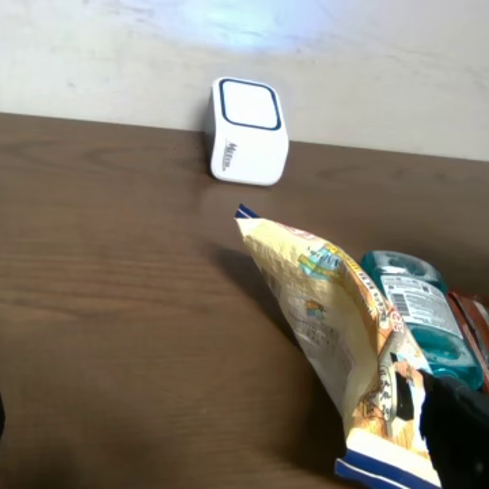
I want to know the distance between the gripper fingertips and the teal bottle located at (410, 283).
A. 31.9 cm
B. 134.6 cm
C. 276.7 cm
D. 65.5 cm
A.
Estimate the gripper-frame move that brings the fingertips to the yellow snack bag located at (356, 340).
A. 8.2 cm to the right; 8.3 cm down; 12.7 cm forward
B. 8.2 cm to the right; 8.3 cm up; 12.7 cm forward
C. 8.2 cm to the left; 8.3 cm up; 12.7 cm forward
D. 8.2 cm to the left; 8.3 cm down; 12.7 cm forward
A.
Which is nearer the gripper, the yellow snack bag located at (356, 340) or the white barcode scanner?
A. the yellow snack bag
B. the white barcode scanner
A.
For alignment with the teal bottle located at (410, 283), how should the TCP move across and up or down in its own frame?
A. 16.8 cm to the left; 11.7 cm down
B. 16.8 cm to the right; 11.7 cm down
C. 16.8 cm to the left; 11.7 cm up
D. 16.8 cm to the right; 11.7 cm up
B.
